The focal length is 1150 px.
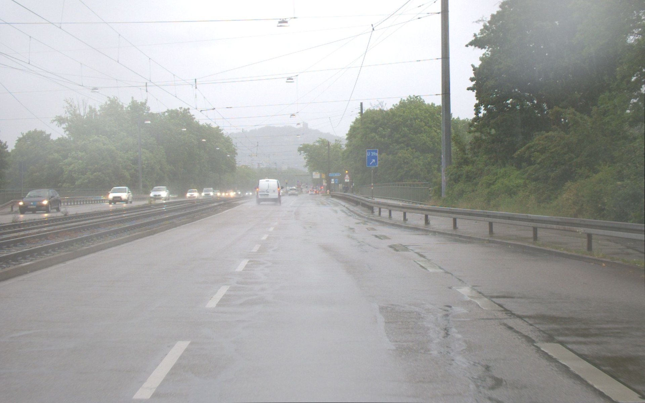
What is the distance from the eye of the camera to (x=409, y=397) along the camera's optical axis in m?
8.50

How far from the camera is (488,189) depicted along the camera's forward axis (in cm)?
5202

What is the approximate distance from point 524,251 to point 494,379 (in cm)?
1767

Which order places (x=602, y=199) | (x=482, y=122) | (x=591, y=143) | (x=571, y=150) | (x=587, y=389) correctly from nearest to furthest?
(x=587, y=389) < (x=602, y=199) < (x=571, y=150) < (x=591, y=143) < (x=482, y=122)

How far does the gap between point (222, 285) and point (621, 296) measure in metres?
5.86

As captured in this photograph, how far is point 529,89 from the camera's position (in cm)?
4838

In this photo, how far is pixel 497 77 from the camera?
4934 cm

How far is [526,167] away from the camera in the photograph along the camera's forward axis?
156 feet

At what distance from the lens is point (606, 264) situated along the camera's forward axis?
22.1 m

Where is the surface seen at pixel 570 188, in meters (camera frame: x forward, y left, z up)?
(38.93, -8.45, 0.29)

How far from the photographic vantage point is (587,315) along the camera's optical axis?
14.0 metres

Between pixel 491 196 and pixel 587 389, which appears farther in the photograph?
pixel 491 196

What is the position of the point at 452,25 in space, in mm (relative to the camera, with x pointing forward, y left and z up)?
(59556, -6827, 8869)

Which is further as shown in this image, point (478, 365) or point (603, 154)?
point (603, 154)

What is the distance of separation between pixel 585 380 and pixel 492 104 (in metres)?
39.7

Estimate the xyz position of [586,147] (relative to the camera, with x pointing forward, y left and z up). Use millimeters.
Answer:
(39505, -9142, 1714)

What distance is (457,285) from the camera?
58.2 feet

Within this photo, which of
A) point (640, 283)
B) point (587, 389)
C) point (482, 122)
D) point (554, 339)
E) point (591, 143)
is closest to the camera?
point (587, 389)

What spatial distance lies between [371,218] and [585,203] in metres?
25.6

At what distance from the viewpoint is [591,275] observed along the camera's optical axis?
19.9m

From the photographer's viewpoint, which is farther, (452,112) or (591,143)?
(452,112)

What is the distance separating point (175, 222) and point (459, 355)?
2966cm

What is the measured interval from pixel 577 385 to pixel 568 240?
2050cm
